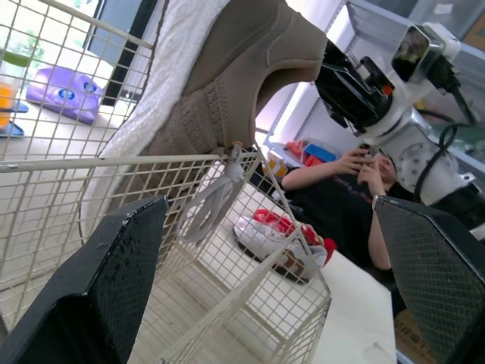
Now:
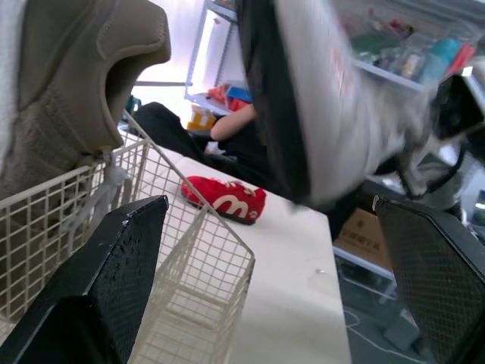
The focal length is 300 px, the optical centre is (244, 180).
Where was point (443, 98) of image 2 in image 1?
out of view
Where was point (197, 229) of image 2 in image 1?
[279, 253]
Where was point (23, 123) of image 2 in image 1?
[183, 106]
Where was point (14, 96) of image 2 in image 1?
[184, 83]
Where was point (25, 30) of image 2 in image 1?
[212, 34]
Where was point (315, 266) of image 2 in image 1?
[373, 338]
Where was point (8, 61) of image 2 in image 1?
[191, 55]
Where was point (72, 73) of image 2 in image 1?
[239, 71]
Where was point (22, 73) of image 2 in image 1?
[196, 66]
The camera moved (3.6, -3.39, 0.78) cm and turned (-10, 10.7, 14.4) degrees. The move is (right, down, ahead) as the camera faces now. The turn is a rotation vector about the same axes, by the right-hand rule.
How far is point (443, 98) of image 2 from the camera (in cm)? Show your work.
Same point in image 1: out of view, so can't triangulate
Estimated depth ~ 21.3 cm
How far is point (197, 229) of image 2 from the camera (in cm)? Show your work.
Same point in image 1: (279, 253)
Lens distortion: small
With the camera's turn undone = (279, 253) rotated by (10, -10.7, -14.4) degrees = (233, 196)
Parallax in x = 233 - 197 = 36 px
Pixels from centre = 233 - 244 = -11 px
Depth = (focal length * move right - pixels from centre * move ahead) / parallax = (300 * 3.6 - (-11) * 0.78) / 36 = (1080 - (-8.58)) / 36 = 1088.58 / 36 = 30.2 cm
